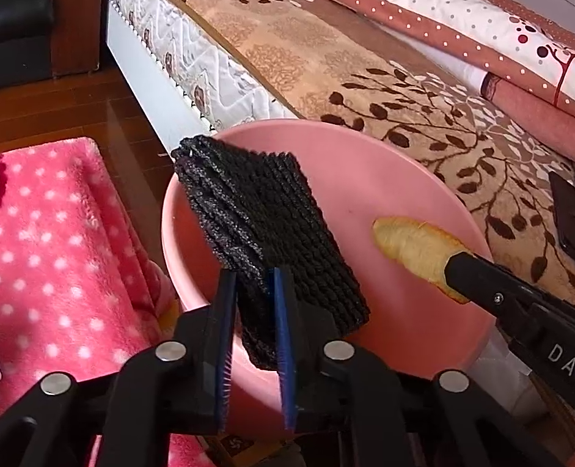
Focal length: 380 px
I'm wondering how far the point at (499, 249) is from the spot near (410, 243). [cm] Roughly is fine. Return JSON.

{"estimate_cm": 17}

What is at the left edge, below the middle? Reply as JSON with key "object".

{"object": "pink fabric with white dots"}

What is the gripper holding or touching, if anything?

It is holding a dark, textured piece of cloth.

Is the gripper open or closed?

Mostly closed

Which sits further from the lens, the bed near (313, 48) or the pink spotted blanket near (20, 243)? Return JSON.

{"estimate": "bed"}

